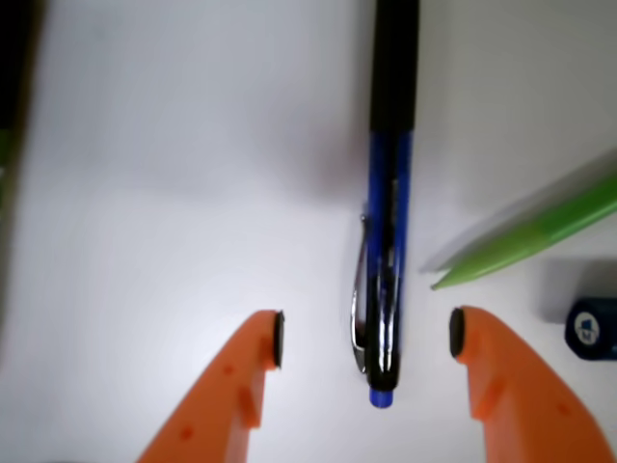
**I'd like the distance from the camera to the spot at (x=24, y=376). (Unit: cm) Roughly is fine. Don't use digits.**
Eleven centimetres

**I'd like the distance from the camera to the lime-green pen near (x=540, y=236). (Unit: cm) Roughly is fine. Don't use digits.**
Eight centimetres

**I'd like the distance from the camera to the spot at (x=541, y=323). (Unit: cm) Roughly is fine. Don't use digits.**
Ten centimetres

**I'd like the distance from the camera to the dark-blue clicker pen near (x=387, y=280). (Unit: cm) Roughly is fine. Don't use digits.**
Nine centimetres

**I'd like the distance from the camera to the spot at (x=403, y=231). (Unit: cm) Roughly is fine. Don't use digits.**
Nine centimetres

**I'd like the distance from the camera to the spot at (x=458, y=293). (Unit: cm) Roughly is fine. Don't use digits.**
Ten centimetres

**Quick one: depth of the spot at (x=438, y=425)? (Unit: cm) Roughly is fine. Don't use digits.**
Eleven centimetres

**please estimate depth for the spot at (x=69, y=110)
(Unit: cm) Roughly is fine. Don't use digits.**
Eight centimetres

